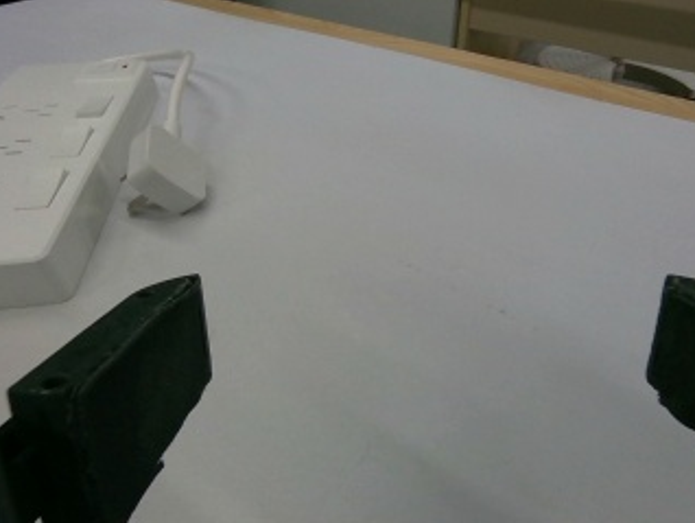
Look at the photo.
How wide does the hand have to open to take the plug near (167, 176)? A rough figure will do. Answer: about 4 cm
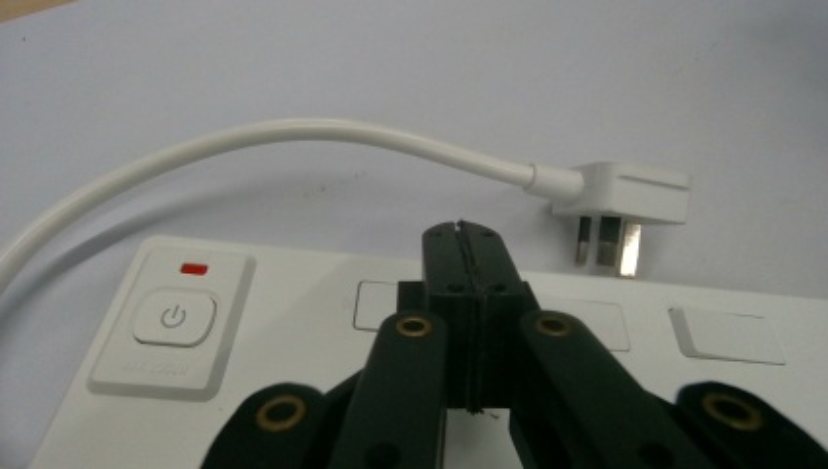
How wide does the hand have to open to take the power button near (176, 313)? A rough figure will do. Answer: about 2 cm
